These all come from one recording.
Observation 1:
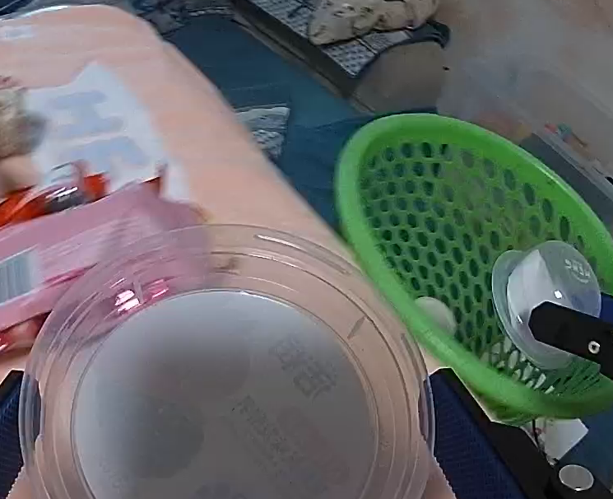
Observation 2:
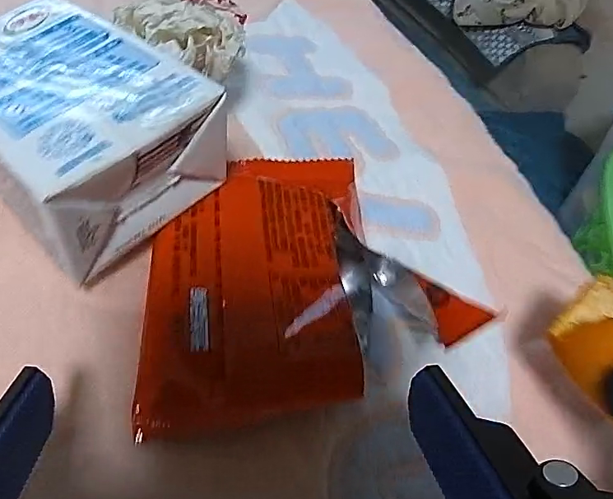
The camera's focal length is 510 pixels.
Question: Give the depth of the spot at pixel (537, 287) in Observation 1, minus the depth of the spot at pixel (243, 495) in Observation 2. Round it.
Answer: 4 inches

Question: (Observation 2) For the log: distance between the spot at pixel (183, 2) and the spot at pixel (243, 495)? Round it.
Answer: 7 inches

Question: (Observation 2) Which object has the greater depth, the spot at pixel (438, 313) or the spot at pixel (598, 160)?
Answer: the spot at pixel (598, 160)

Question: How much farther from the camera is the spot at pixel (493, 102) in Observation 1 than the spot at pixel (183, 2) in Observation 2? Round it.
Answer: 20 inches

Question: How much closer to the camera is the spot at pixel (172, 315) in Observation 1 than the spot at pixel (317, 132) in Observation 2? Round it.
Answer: 4 inches

